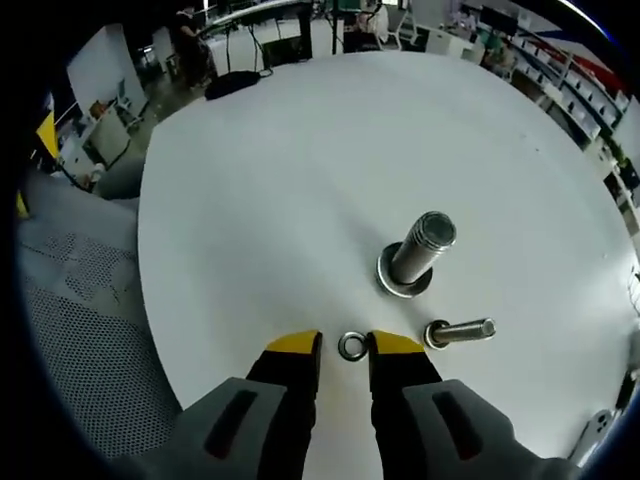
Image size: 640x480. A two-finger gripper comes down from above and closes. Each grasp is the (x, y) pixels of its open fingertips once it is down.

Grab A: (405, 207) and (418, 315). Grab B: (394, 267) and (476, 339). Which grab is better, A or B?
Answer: A

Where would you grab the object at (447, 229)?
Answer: [[372, 236], [453, 278]]

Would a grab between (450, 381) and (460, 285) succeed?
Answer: Yes

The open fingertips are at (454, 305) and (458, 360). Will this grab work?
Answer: Yes

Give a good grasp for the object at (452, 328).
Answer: [[455, 305], [457, 359]]

